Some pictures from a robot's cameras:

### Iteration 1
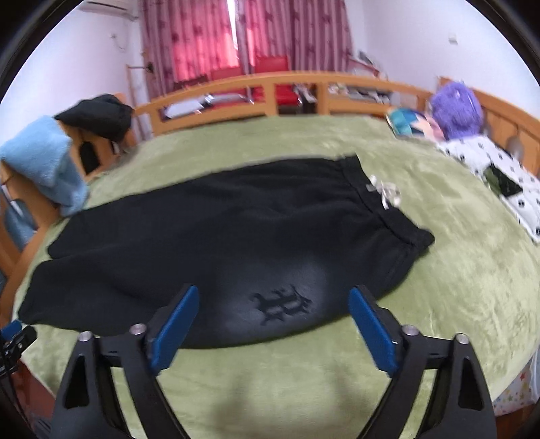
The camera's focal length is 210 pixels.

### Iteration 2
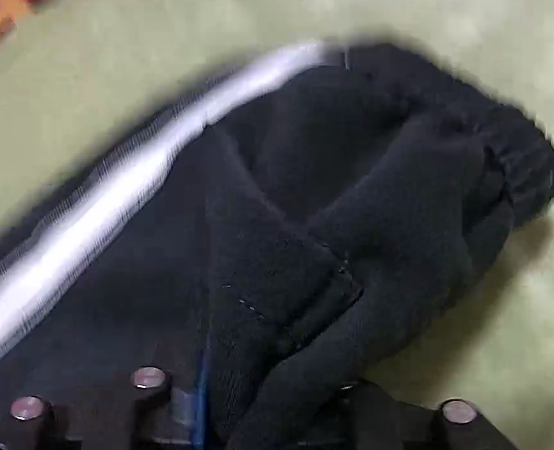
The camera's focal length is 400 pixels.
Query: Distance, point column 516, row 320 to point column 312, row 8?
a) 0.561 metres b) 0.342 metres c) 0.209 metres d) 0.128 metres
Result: b
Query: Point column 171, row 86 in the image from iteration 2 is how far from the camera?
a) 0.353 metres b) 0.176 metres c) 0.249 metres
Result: a
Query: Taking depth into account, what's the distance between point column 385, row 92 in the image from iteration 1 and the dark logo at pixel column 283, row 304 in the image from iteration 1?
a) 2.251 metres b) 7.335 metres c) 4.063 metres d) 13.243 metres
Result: a
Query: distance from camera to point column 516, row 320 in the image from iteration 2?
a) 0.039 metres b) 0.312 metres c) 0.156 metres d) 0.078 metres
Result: c
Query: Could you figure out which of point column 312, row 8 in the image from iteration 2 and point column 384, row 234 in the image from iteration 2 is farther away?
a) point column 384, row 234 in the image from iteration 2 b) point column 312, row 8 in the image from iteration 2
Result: b
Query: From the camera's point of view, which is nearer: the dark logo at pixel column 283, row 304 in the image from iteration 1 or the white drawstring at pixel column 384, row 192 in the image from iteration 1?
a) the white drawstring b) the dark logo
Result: b
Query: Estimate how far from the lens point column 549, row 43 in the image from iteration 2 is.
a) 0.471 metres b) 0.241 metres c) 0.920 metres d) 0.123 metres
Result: b
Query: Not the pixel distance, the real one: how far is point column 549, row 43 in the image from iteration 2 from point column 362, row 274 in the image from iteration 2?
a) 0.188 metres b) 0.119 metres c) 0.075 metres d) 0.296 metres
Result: d
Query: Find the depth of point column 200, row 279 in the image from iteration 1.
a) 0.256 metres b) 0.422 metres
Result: a
